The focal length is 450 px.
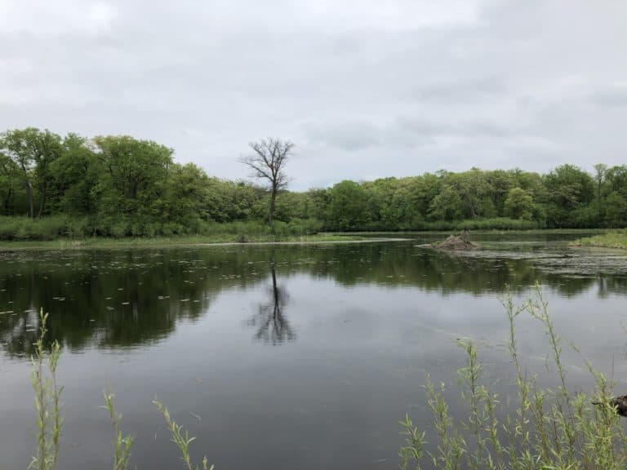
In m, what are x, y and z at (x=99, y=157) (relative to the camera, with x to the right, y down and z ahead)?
(-26.63, -9.69, 55.66)

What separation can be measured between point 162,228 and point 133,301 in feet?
132

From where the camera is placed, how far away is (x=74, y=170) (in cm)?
5459

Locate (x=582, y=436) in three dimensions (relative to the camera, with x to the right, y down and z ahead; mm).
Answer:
(2710, 2036, 4512)

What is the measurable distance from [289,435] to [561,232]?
74843 millimetres

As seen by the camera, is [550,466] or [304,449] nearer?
[550,466]

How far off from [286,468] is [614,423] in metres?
2.84

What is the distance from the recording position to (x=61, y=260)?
27.9 m

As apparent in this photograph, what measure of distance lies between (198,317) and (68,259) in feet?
72.9

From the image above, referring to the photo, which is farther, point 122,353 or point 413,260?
point 413,260

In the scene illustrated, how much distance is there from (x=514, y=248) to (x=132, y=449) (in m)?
33.4

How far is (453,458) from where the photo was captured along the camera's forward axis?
4.47m

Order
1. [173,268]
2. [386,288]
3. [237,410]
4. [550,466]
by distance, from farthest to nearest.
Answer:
[173,268]
[386,288]
[237,410]
[550,466]

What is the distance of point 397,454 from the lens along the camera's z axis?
4613 mm

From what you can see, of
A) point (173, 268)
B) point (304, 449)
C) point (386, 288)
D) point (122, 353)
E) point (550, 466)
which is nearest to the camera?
point (550, 466)

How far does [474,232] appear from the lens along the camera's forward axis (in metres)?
70.8

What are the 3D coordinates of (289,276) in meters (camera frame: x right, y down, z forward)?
(-1.05, 1.79, 19.48)

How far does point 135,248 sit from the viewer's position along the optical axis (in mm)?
42000

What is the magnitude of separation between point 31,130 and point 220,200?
23799 mm

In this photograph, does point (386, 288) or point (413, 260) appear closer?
point (386, 288)

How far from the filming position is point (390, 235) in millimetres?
69188

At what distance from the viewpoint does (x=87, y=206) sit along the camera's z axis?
5569 centimetres

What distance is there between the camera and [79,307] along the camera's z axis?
12.4m
